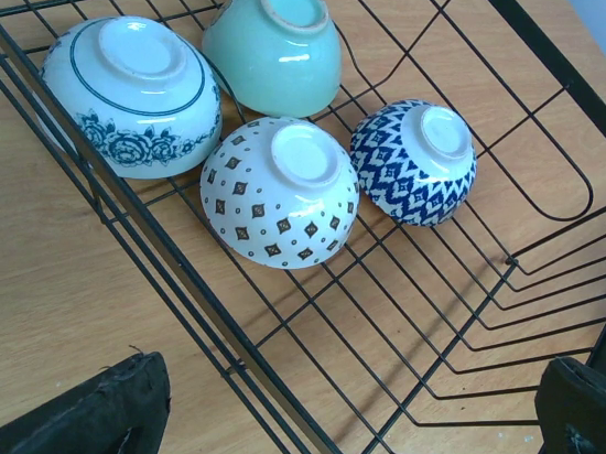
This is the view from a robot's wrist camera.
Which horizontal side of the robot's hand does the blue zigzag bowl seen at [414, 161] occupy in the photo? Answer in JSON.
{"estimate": "right"}
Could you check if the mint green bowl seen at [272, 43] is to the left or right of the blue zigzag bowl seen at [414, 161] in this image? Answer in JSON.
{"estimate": "left"}
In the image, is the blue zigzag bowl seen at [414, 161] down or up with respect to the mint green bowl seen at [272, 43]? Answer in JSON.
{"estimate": "down"}
